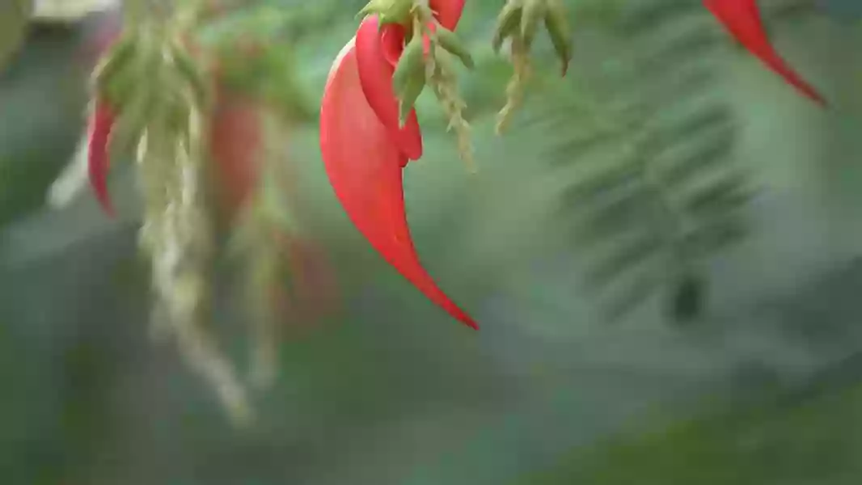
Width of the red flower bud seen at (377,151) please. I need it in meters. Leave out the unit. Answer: 0.020
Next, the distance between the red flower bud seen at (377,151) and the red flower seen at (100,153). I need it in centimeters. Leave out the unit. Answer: 8.8
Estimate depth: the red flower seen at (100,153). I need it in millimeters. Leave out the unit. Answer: 303
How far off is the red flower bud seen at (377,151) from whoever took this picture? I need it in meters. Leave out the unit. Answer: 0.250
